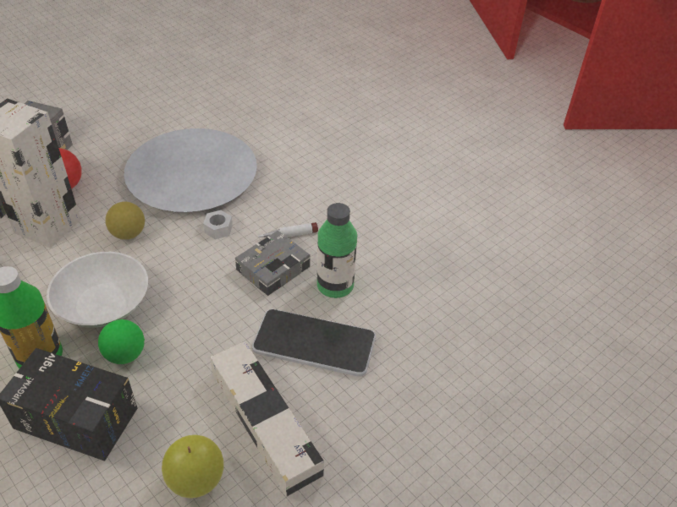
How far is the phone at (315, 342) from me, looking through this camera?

Its depth is about 95.5 centimeters.

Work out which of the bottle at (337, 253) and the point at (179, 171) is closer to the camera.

That's the bottle at (337, 253).

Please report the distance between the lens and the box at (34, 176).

98.7 centimeters.

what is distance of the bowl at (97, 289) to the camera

Roughly 101.2 centimeters.

